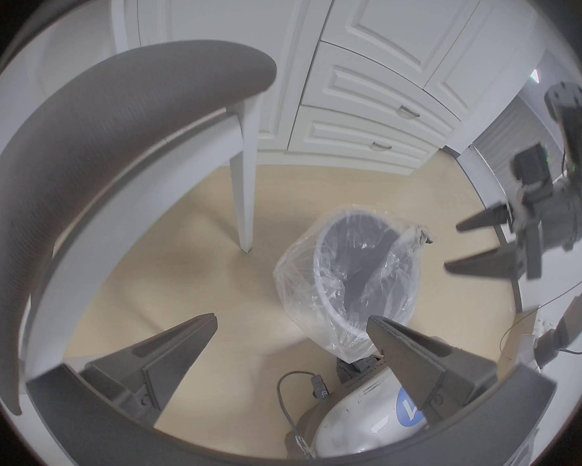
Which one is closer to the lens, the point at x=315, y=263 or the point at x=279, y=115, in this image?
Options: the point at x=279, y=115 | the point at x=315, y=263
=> the point at x=315, y=263
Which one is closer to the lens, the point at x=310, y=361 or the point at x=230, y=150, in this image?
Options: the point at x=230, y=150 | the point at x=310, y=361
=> the point at x=230, y=150
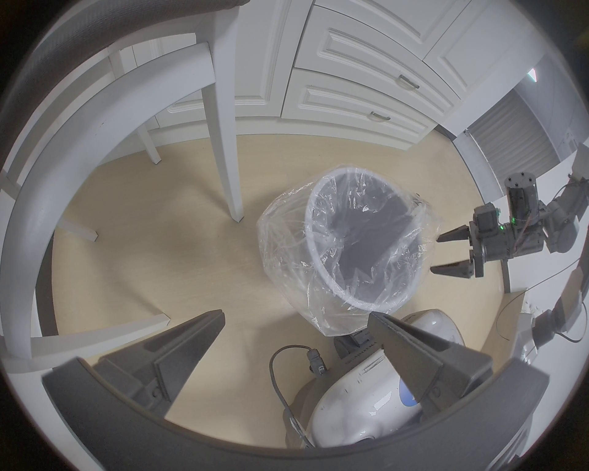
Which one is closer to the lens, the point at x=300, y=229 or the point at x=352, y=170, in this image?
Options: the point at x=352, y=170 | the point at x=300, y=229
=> the point at x=300, y=229
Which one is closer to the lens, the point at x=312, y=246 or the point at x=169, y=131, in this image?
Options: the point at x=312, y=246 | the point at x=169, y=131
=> the point at x=312, y=246
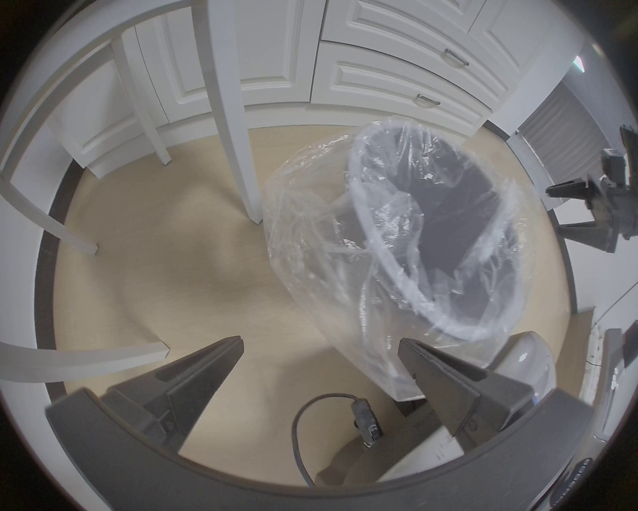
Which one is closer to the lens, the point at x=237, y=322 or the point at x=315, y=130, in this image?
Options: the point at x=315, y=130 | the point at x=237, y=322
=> the point at x=237, y=322
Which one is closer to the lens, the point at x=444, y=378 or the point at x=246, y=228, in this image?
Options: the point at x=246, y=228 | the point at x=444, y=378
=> the point at x=444, y=378
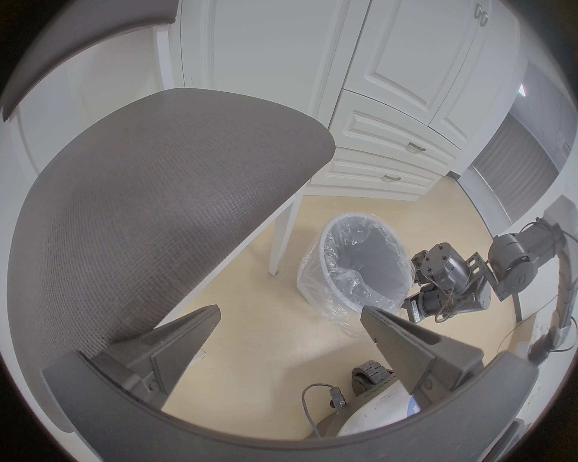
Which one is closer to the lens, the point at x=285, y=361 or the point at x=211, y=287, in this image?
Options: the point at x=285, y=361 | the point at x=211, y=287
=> the point at x=285, y=361
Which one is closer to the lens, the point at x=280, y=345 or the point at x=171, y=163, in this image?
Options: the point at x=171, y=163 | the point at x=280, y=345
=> the point at x=171, y=163
